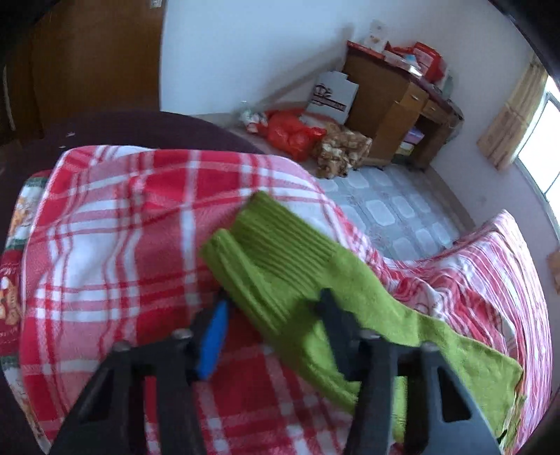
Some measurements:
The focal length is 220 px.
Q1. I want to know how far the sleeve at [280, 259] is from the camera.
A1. ~12.7 centimetres.

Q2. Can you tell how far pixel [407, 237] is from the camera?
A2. ~111.1 centimetres.

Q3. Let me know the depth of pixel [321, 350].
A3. ~9.8 centimetres.

